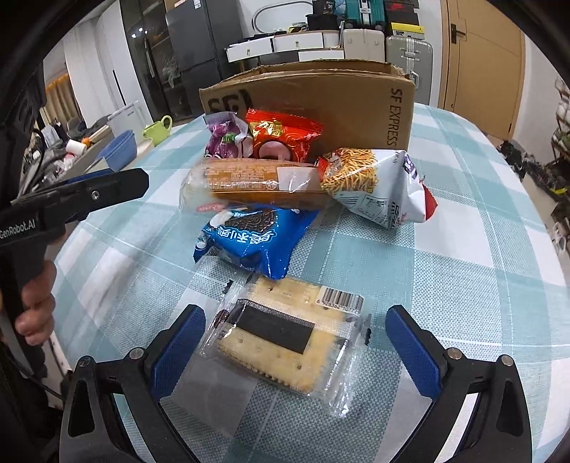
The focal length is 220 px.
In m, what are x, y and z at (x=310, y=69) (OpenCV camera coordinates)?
(0.021, -0.247, 0.229)

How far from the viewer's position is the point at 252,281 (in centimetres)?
12.9

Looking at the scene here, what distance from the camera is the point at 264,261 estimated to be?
119 mm

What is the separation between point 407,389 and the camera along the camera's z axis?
0.284 ft

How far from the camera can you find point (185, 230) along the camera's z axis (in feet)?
0.60

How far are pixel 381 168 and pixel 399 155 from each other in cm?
1.9

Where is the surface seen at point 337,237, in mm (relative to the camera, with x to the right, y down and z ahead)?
(30, -7, 157)

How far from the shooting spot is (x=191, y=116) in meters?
1.97

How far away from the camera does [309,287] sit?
0.12 meters

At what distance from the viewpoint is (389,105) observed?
0.424ft

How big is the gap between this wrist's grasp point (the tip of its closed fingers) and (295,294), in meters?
0.01

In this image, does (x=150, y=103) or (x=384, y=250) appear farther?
(x=150, y=103)

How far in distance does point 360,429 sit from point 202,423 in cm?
8.6

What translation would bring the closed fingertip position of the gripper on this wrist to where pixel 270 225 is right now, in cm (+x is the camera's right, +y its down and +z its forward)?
(-1.6, -5.0, 0.2)

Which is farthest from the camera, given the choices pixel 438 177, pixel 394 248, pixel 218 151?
pixel 438 177

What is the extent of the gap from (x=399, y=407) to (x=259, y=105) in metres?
0.24

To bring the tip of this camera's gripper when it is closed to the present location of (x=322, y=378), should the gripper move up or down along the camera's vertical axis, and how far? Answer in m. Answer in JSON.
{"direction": "down", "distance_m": 0.024}

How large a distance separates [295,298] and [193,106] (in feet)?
8.05

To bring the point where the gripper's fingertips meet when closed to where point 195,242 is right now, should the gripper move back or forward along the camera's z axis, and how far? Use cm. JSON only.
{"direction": "forward", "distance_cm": 4.3}

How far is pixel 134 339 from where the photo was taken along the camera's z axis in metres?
0.12

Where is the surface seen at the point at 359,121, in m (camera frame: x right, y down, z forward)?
(0.051, -0.100, 0.149)

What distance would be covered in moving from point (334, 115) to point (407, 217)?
0.10m

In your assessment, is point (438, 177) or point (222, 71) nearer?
point (438, 177)

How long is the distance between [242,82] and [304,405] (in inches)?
9.38

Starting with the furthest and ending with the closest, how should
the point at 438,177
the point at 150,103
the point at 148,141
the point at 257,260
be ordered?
the point at 150,103 → the point at 148,141 → the point at 438,177 → the point at 257,260

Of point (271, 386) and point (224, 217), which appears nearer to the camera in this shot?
point (271, 386)

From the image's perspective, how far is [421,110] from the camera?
35.3cm
